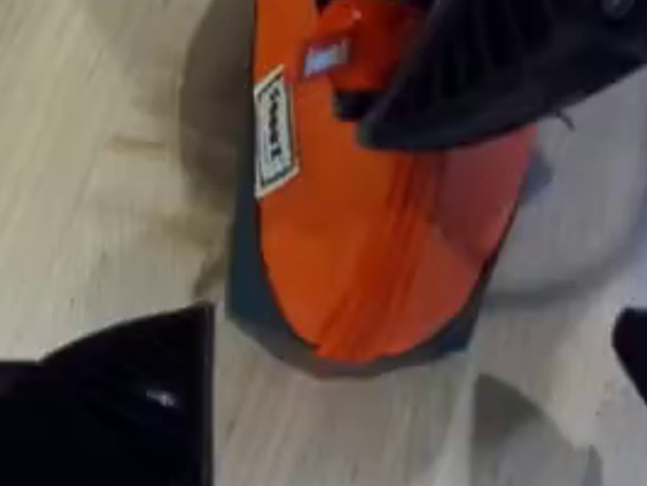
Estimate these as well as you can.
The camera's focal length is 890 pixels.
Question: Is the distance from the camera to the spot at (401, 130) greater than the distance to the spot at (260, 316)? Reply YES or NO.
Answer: NO.

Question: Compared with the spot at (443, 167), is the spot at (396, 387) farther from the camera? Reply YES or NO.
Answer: YES.

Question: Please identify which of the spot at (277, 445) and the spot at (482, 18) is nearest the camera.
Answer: The spot at (482, 18).

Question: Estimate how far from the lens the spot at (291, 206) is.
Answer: ~254 mm.

